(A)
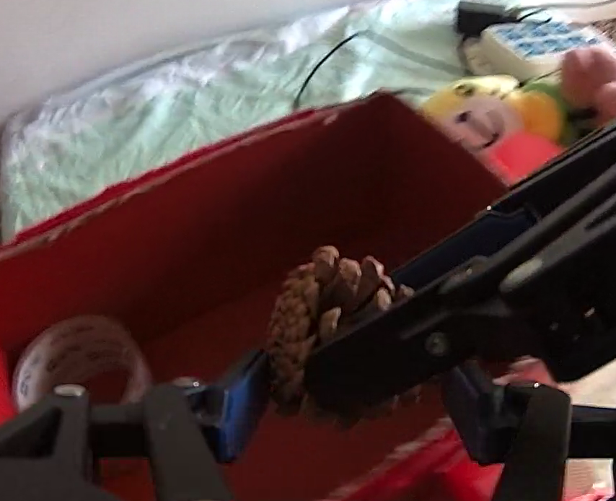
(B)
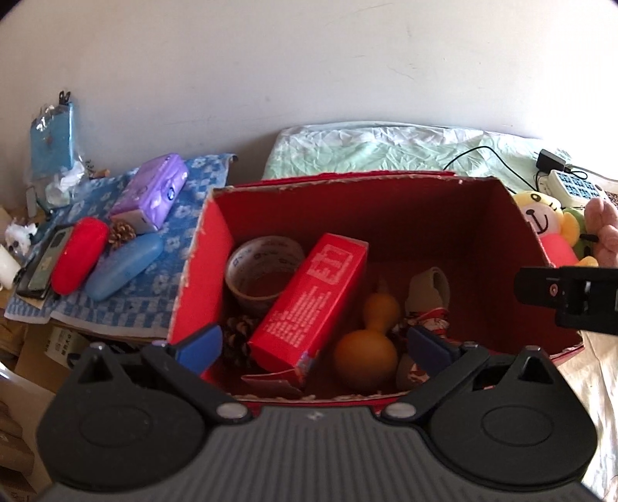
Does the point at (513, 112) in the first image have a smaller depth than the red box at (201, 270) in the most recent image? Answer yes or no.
no
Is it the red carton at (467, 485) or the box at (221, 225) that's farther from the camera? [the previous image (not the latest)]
the box
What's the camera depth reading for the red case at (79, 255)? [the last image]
about 0.361 meters
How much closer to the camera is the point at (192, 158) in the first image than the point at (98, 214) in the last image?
0.228 meters
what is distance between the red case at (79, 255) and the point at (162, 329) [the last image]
about 0.223 meters
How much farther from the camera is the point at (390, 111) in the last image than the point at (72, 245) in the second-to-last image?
0.293 meters
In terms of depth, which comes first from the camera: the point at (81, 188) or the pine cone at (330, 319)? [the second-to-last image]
the pine cone at (330, 319)
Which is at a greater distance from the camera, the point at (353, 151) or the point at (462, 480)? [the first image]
the point at (353, 151)
